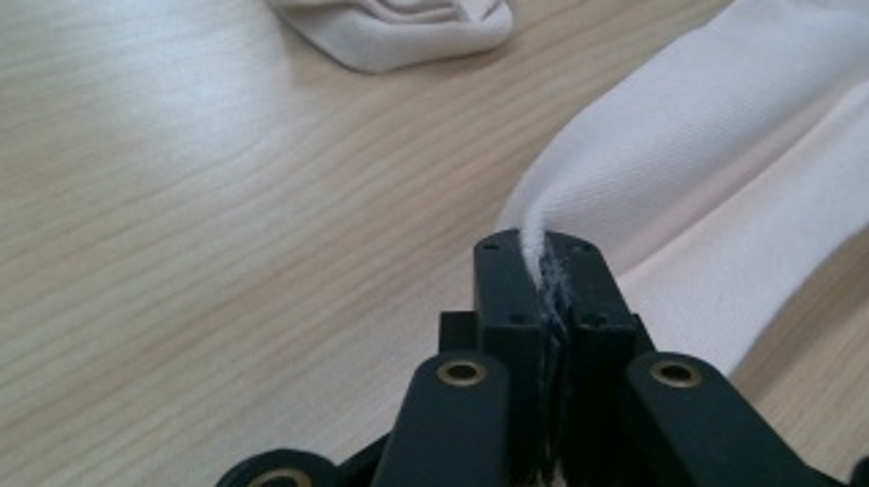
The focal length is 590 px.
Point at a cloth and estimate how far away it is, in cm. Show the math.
Pixel: (396, 9)
Edges: (274, 10), (507, 10)
Size in the image = 507 - 274 = 233 px
True size ≈ 8.9 cm
Distance = focal length · true size / size in the image = 590 · 8.9 / 233 = 22.5 cm
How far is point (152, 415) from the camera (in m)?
0.136
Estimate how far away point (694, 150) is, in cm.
13.4
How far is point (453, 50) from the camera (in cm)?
21.5
